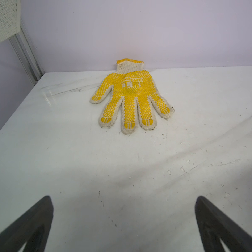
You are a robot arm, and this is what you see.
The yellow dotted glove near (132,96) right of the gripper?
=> yes
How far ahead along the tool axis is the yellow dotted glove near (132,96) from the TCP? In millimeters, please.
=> It's 230 mm.
